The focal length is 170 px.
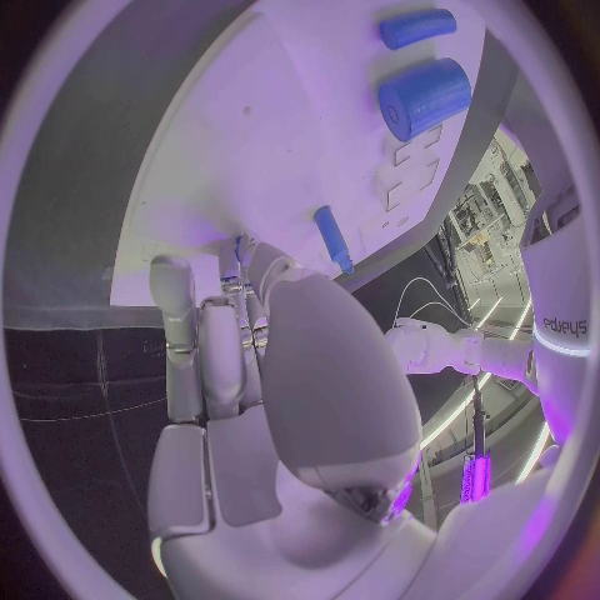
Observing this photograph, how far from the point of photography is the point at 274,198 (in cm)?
12.1

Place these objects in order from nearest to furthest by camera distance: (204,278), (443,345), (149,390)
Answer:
(204,278) → (443,345) → (149,390)

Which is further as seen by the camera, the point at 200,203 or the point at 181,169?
the point at 200,203

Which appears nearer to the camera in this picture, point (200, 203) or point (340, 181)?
point (200, 203)

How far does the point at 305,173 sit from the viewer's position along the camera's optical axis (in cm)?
11.2

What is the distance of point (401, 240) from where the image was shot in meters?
0.38

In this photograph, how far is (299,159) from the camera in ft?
0.33

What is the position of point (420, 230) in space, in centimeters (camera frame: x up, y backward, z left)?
(15.6, -38.2, -35.7)

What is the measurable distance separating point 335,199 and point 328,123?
0.07 metres

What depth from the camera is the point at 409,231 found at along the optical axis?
1.121 feet

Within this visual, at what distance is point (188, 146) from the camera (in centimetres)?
6.2

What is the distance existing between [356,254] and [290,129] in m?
0.26

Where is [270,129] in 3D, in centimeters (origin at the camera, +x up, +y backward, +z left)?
(7.6, -7.6, 1.3)

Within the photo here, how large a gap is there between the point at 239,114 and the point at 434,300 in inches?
34.94

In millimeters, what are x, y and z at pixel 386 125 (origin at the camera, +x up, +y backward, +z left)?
(100, -85, -67)

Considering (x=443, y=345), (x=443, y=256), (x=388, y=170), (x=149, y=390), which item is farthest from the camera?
(x=443, y=256)

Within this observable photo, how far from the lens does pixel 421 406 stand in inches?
35.76

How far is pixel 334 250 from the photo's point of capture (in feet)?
0.43

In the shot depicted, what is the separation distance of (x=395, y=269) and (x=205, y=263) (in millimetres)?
796

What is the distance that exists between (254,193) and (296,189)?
0.03 metres

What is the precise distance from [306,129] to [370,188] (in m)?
0.10

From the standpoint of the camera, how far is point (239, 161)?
0.09 meters

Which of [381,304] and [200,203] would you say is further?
[381,304]
